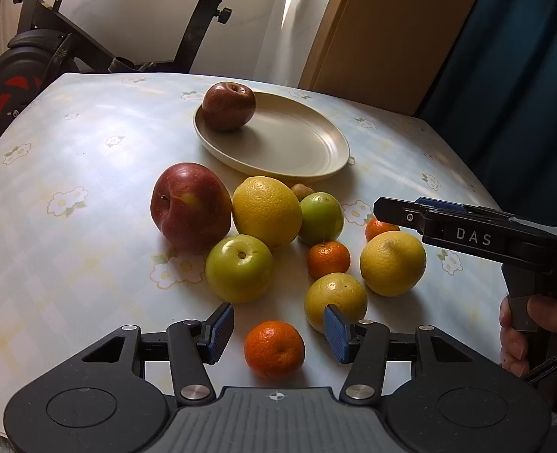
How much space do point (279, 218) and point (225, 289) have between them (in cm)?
6.6

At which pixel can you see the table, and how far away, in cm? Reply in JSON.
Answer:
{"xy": [77, 230], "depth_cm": 19.7}

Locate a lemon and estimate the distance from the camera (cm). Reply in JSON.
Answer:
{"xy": [392, 263], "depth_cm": 20.8}

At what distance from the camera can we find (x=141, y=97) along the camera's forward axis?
1.170ft

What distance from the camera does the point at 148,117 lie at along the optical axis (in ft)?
1.061

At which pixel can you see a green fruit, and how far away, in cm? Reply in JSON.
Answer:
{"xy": [321, 218], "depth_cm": 23.1}

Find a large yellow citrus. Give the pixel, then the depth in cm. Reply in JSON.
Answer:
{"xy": [267, 212], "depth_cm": 20.3}

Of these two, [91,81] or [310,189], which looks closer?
[310,189]

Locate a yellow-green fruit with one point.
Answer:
(335, 300)

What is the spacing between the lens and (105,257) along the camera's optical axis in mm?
191

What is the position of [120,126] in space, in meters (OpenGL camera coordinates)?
(-0.200, 0.130, -0.299)

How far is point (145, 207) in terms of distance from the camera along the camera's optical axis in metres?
0.232

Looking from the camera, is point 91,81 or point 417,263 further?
point 91,81

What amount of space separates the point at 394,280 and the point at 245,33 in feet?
3.563

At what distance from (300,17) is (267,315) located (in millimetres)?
760

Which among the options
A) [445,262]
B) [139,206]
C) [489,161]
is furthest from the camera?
[489,161]

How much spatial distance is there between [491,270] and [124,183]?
474 millimetres

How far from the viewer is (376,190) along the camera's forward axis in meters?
0.344

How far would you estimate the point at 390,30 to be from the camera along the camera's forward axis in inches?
17.91

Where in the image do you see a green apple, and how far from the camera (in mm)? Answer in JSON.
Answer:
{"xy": [239, 268], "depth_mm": 175}

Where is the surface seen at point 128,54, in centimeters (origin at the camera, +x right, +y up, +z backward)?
(-58.0, 68.2, -82.8)

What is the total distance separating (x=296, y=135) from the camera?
0.368 m

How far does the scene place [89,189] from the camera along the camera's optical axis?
0.743 feet
